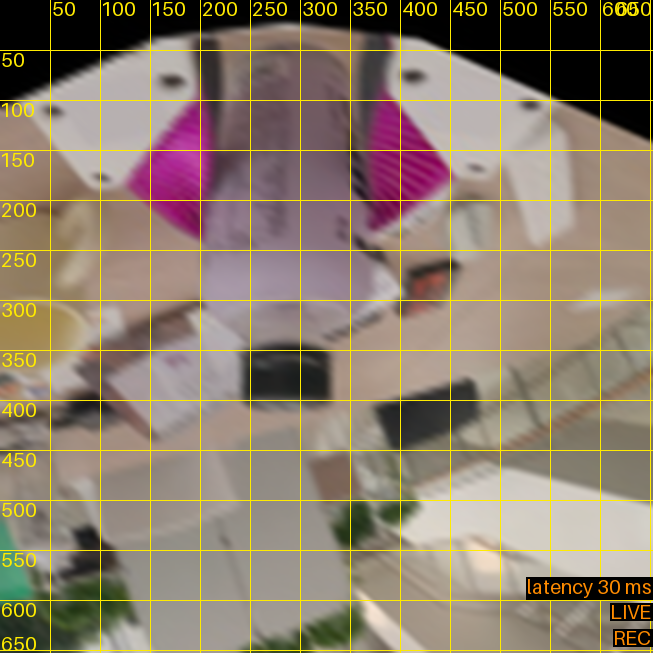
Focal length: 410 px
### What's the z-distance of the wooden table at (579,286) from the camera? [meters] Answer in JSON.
{"value_m": 0.90}

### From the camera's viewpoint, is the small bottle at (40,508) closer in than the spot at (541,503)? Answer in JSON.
{"value": true}

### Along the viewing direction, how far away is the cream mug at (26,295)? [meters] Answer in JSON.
{"value_m": 0.20}

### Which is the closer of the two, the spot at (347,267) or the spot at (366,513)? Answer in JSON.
{"value": "spot at (347,267)"}

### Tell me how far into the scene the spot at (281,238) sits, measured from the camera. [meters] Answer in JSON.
{"value_m": 0.10}

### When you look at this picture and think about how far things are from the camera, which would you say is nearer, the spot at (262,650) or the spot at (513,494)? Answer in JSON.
{"value": "spot at (262,650)"}

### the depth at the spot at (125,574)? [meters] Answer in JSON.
{"value_m": 2.18}

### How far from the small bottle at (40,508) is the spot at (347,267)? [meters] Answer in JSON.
{"value_m": 0.61}

